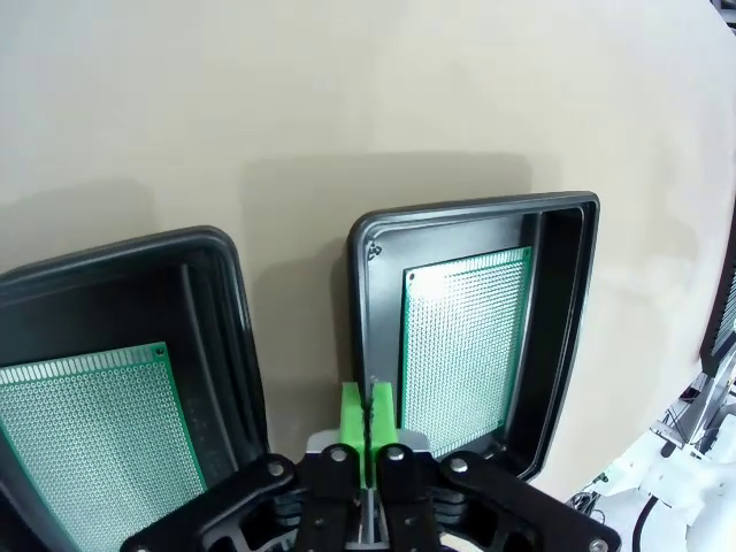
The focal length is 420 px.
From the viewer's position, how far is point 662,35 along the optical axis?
0.23m

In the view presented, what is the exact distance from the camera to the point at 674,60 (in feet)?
0.83

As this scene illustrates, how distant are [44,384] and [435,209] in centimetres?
15.4

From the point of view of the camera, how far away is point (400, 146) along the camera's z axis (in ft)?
0.52

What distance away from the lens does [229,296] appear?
11.2 cm

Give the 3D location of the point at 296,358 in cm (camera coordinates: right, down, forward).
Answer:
(-2.9, 3.1, 16.4)

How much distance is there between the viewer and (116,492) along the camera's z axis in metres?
0.14

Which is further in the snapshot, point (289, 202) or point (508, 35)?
point (508, 35)

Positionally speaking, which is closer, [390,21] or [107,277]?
[107,277]

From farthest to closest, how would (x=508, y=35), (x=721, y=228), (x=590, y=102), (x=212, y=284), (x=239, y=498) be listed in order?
1. (x=721, y=228)
2. (x=590, y=102)
3. (x=508, y=35)
4. (x=212, y=284)
5. (x=239, y=498)

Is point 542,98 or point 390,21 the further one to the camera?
point 542,98

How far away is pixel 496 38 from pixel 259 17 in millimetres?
109

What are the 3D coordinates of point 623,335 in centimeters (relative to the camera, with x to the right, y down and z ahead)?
(22.7, 4.8, 31.9)

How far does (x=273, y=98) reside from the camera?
0.420ft

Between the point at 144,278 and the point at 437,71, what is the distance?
13.6 cm

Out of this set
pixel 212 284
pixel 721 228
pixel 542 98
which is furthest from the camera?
pixel 721 228

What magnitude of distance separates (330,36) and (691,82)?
1.232ft

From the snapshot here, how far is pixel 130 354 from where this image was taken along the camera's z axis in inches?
5.00

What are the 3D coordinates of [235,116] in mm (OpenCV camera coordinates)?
(-44, -54, 124)

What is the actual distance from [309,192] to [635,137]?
245 millimetres

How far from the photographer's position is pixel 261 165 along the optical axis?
0.13 metres

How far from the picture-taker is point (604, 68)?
205mm

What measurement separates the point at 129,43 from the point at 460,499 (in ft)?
0.56
